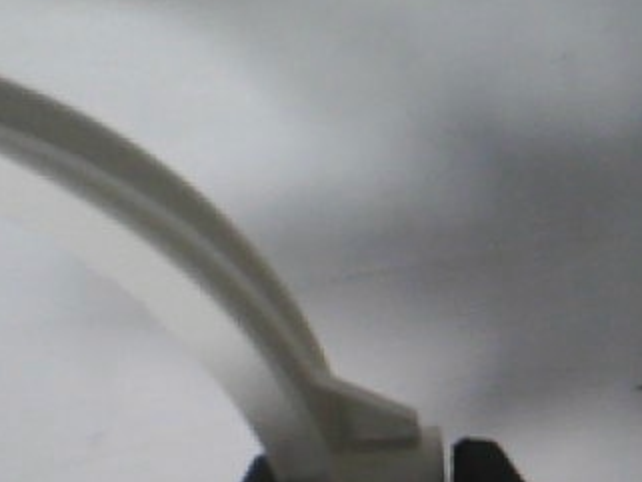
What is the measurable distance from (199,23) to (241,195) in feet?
0.101

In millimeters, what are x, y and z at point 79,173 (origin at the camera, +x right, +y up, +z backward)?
(-24, 7, -98)

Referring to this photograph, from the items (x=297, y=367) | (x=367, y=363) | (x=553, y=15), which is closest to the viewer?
(x=297, y=367)

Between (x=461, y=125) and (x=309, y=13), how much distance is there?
32 mm

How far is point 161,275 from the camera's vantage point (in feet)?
0.317

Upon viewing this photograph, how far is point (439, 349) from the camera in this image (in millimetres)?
187

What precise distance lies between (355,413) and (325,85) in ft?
0.249

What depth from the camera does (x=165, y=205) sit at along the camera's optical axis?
0.104 m

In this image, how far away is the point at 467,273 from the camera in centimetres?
18.1

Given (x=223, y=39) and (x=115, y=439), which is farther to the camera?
(x=115, y=439)

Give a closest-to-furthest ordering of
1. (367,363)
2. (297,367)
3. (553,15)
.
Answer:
(297,367) → (553,15) → (367,363)

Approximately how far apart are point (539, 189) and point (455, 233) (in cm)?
1.7

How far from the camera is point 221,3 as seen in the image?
167mm

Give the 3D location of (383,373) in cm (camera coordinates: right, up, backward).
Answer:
(1.2, -2.5, -18.9)

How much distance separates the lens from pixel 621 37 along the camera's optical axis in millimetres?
164

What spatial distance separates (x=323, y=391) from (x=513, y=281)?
0.082 metres

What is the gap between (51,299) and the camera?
18.8 cm

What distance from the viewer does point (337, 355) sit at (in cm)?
18.9

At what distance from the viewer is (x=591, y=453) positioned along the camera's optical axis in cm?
19.2

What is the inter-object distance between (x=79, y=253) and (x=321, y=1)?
0.084m

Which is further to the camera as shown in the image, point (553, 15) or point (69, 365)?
point (69, 365)

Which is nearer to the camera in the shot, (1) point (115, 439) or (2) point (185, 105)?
(2) point (185, 105)

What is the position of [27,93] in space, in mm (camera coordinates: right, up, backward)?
(-31, 16, -106)
